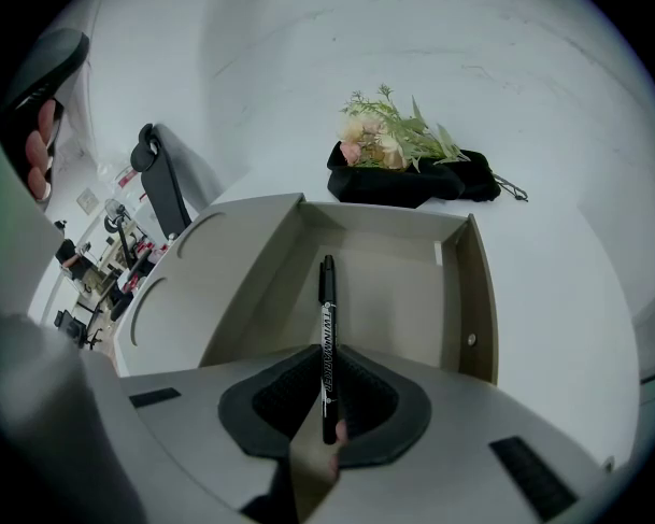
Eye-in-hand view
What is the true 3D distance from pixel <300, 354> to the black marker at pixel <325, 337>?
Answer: approx 0.026 m
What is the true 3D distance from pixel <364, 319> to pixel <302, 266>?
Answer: approx 0.082 m
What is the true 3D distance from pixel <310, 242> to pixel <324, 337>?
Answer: approx 0.108 m
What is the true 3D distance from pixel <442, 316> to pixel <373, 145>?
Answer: approx 0.236 m
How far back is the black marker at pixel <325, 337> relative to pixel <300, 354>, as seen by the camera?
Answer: Roughly 0.020 m.
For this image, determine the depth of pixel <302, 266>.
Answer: About 0.168 m from the camera.
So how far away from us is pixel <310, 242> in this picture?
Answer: 0.185 m from the camera.
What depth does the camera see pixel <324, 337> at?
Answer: That's 0.112 m.
